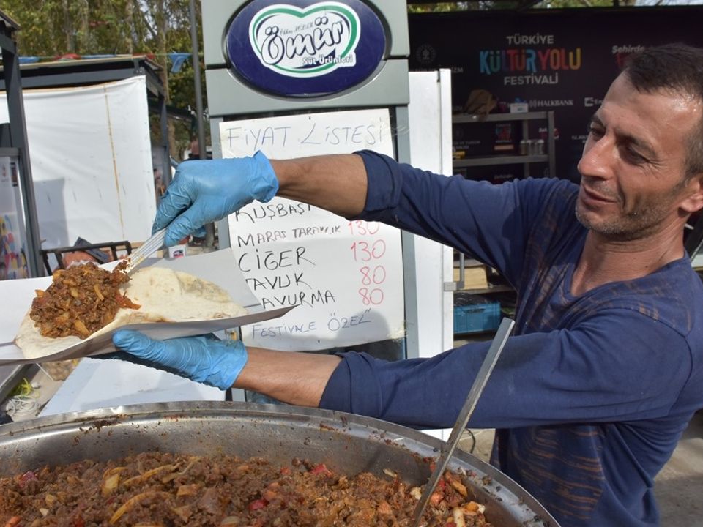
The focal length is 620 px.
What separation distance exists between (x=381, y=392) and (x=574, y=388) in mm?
458

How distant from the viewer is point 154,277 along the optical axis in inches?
80.3

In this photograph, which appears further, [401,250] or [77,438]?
[401,250]

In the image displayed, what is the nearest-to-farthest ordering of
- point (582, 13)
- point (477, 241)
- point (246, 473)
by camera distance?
point (246, 473) < point (477, 241) < point (582, 13)

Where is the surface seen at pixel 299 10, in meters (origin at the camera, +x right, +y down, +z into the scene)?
(-0.27, -1.28, 3.11)

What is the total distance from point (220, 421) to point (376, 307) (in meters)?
2.05

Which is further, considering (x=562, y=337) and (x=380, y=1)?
(x=380, y=1)

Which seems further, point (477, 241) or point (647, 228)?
point (477, 241)

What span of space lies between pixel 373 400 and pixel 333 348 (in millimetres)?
2140

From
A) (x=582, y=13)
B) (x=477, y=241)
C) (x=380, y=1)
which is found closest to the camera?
(x=477, y=241)

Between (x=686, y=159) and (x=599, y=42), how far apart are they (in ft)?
25.4

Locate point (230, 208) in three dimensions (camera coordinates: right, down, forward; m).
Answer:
(-0.42, -0.19, 2.12)

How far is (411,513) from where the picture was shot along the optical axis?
1399 millimetres

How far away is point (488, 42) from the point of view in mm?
8063

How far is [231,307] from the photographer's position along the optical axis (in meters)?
1.98

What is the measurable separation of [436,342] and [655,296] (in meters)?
2.40

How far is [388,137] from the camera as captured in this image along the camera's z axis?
342cm

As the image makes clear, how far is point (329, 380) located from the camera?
1.59 metres

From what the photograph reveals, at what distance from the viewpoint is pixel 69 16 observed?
53.1 ft

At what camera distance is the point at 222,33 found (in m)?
3.06

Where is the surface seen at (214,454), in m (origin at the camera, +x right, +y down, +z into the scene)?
(-0.36, 0.50, 1.61)

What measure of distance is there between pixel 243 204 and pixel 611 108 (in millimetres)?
1184

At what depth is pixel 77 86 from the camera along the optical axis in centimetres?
1037
